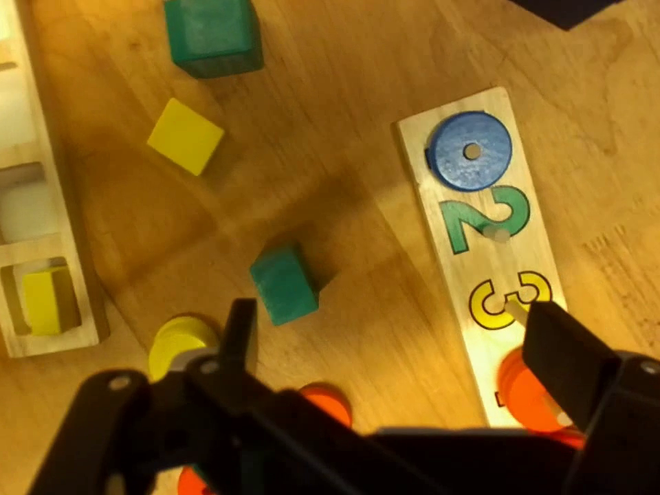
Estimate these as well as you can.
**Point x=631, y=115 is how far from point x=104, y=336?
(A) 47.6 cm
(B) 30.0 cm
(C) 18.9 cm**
B

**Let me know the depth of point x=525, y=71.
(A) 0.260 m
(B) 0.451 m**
A

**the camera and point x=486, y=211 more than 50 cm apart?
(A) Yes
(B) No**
B

